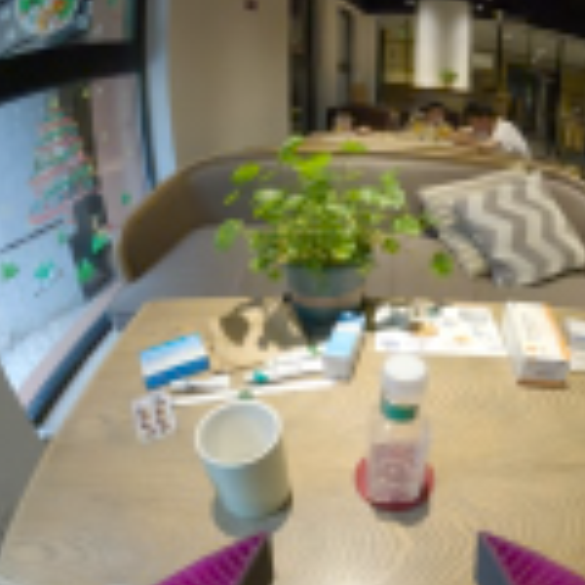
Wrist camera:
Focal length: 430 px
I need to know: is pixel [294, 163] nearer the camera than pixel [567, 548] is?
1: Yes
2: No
2
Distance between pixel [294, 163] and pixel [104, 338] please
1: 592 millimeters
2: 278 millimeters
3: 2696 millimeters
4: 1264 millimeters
4
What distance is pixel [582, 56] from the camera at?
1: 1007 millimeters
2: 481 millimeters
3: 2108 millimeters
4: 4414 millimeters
4
